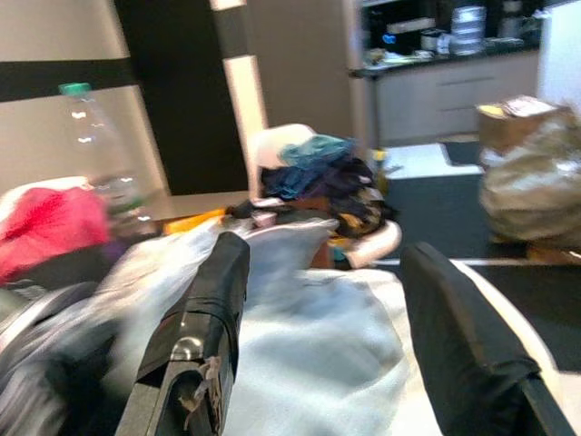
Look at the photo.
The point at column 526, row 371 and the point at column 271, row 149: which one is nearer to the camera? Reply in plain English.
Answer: The point at column 526, row 371, by the look of it.
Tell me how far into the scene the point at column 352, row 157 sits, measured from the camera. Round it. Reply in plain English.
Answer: 1.20 m from the camera.
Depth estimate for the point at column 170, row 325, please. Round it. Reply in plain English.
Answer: The point at column 170, row 325 sits about 0.07 m away.
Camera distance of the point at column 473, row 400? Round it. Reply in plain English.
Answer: That's 0.06 m.
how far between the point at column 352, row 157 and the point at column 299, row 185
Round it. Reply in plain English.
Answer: ~0.20 m
